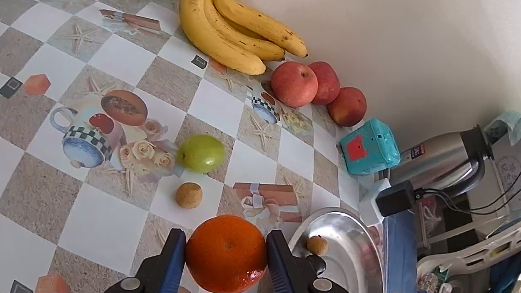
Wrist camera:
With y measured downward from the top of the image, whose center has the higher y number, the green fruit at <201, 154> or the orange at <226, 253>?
the orange
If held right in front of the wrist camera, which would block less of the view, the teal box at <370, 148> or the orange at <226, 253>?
the orange
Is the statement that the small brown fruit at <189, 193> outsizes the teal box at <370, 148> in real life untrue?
yes
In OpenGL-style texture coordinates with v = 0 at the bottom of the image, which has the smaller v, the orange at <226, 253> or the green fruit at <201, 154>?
the orange
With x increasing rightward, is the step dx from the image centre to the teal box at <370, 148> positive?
yes
